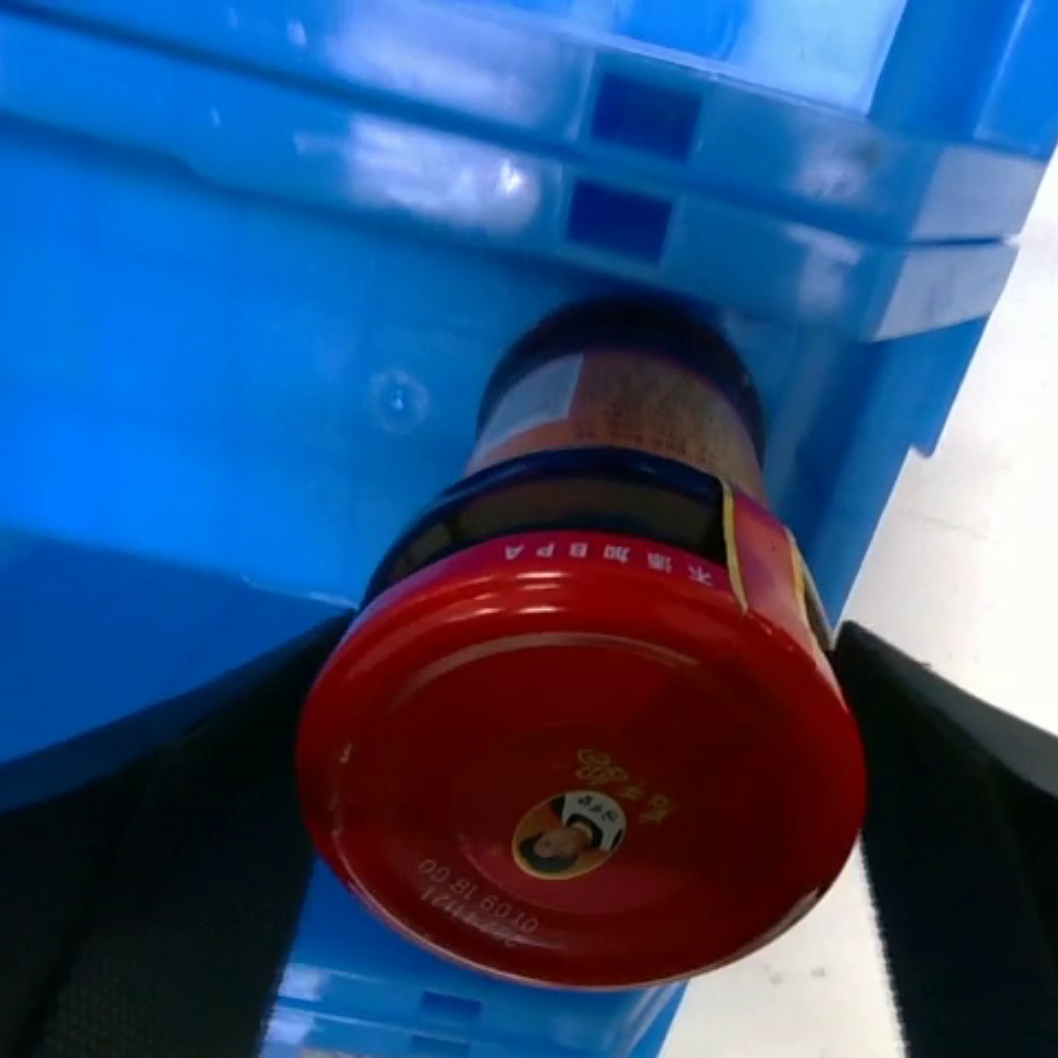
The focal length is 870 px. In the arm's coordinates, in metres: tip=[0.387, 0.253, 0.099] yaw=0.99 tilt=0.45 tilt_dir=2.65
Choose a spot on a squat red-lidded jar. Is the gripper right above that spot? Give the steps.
Squat red-lidded jar: at (580, 761)
Spot straight below the gripper: (594, 638)
Error right in the picture ≈ 0.003 m
Error up in the picture ≈ 0.017 m (as if seen from straight overhead; perspective puts the point's pixel below the landing spot)
Picture right, in the arm's axes = (cos(yaw), sin(yaw)) = (cos(0.99), sin(0.99)) = (0.549, 0.836)
Picture up, in the arm's axes = (-sin(yaw), cos(yaw)) = (-0.836, 0.549)
Move = error right × picture right + error up × picture up = 0.003 × (0.549, 0.836) + 0.017 × (-0.836, 0.549) = (-0.013, 0.012) m
Goal = tip + move = (0.387, 0.253) + (-0.013, 0.012) = (0.374, 0.265) m
Distance to move = √((-0.013)² + 0.012²) = 0.018 m
Lined up (within 0.02 m)? 0.018 < 0.02, so yes
